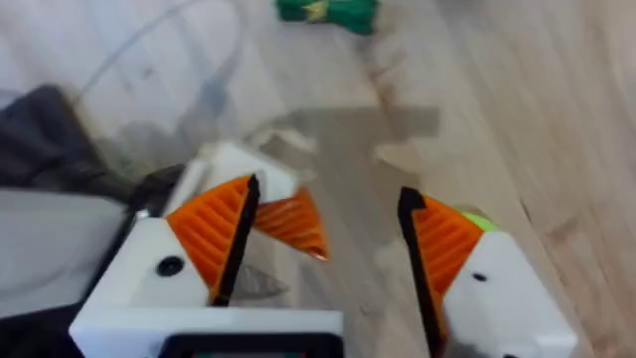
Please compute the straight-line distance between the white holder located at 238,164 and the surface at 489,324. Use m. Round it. 0.15 m
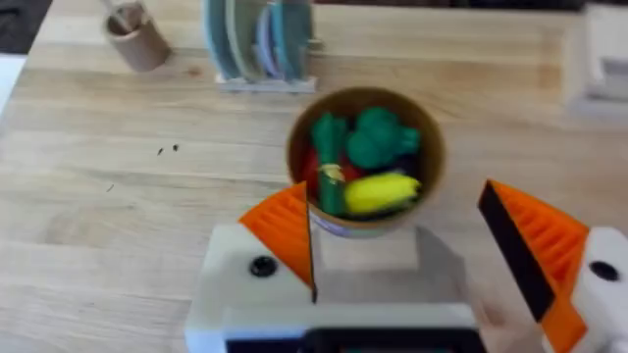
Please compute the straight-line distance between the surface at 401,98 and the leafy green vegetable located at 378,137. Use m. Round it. 0.05 m
